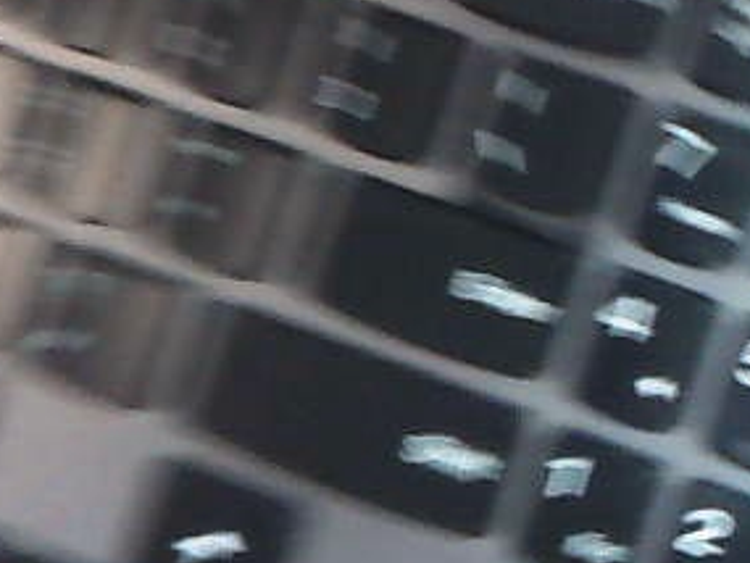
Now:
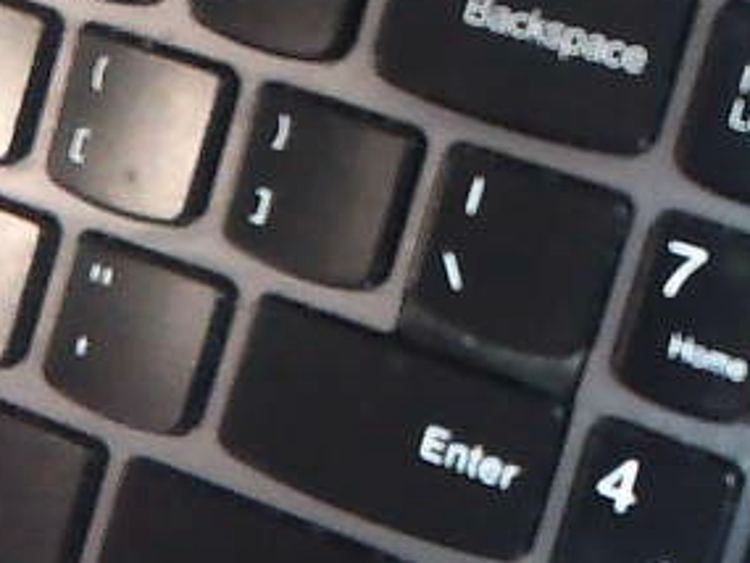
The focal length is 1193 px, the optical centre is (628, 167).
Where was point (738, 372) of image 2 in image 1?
[720, 228]
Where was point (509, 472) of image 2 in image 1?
[537, 307]
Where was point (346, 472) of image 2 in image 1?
[401, 308]
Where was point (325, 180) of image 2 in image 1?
[391, 74]
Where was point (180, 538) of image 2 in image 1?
[260, 362]
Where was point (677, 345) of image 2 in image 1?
[672, 208]
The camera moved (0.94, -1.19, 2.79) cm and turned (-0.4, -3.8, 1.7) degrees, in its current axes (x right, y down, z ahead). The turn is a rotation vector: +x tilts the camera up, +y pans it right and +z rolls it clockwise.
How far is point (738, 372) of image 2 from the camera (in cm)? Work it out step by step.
Match in image 1: (720, 228)
Lens distortion: small
Without the rotation = (720, 228) rotated by (0.4, 3.8, -1.7) degrees = (802, 216)
Shift in y = 216 - 372 = -156 px
Pixels from centre = 216 - 167 = 49 px
Depth = (focal length · move down - pixels from centre · move ahead) / shift = (1193 · (-1.19) - 49 · 2.79) / (-156) = (-1419.67 - 136.71) / (-156) = -1556.38 / (-156) = 10.0 cm
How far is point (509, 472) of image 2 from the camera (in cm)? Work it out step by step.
Match in image 1: (537, 307)
Lens distortion: small
Without the rotation = (537, 307) rotated by (0.4, 3.8, -1.7) degrees = (620, 300)
Shift in y = 300 - 472 = -172 px
Pixels from centre = 300 - 167 = 133 px
Depth = (focal length · move down - pixels from centre · move ahead) / shift = (1193 · (-1.19) - 133 · 2.79) / (-172) = (-1419.67 - 371.07) / (-172) = -1790.74 / (-172) = 10.4 cm
